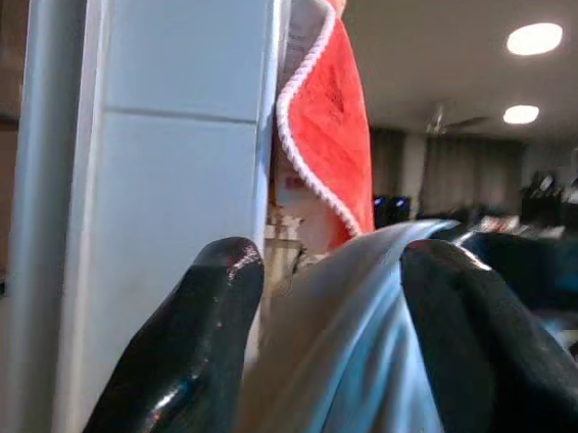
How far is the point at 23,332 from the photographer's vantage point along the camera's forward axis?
0.332m

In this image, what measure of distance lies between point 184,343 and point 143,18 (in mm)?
369

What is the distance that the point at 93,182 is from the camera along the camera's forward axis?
35.2cm

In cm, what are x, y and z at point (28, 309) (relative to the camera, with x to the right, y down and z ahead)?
(-20.6, 7.4, 33.2)

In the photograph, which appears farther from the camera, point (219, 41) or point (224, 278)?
point (219, 41)

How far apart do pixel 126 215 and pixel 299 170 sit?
0.154 metres

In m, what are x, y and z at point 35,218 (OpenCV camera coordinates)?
(-0.206, 0.001, 0.341)

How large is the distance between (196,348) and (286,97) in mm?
334

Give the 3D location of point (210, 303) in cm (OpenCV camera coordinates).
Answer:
(-1.3, 1.4, 6.9)

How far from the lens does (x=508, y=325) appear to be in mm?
62

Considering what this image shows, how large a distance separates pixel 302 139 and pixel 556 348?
32.7 centimetres

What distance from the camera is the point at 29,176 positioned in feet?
1.122

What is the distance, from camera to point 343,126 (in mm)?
417

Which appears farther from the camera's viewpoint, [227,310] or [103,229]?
[103,229]

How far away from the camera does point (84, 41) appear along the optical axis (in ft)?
1.134

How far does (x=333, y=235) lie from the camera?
42.7 cm

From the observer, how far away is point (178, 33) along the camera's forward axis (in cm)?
36.1

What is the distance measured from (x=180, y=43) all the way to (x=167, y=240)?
171mm

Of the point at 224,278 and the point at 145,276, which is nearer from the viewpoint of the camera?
the point at 224,278

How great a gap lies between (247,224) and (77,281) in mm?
147

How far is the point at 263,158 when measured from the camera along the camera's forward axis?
0.374 m
